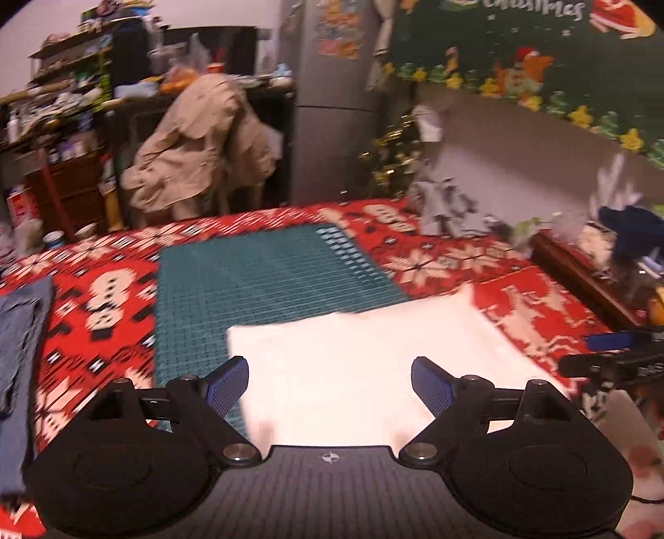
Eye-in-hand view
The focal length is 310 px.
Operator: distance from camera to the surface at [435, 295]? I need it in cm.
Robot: Depth: 39.2 centimeters.
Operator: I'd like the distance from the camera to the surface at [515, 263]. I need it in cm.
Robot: 48.7 centimeters or so.
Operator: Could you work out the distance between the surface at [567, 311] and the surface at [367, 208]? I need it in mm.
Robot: The distance is about 424 millimeters.
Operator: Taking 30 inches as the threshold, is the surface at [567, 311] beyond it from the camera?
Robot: No.
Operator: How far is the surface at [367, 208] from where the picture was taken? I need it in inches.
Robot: The camera is 24.0 inches from the surface at [367, 208].
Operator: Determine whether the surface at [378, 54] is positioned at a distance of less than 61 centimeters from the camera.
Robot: No.
